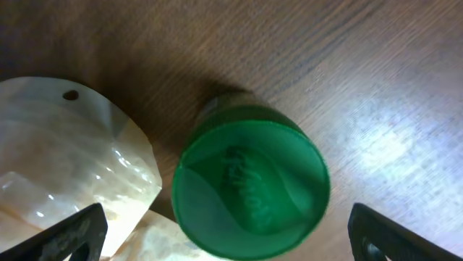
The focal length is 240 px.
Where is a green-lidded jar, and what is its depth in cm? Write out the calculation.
Pixel: (251, 191)
Edge pixels: (187, 146), (314, 228)
Size in pixels = √((314 - 187)² + (228 - 146)²) = 151 px
Actual size ≈ 6.5 cm
Depth = focal length × actual size / size in pixels = 240 × 6.5 / 151 = 10.3 cm
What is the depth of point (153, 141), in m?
0.175
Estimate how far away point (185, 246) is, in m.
0.154
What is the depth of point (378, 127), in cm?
17.9
